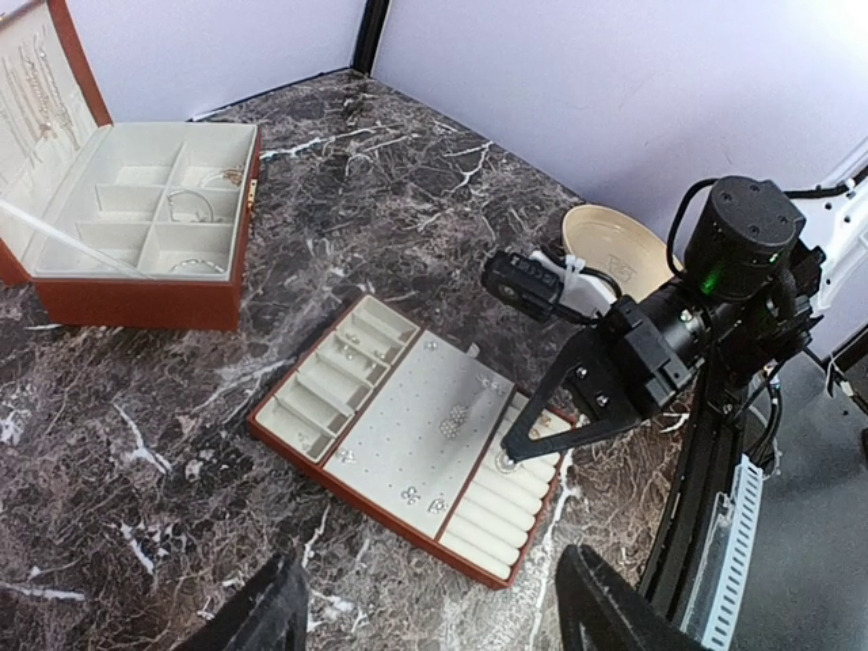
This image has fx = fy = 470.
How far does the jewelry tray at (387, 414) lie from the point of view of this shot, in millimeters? About 332 millimeters
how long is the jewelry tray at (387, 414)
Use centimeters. About 21.2 centimeters
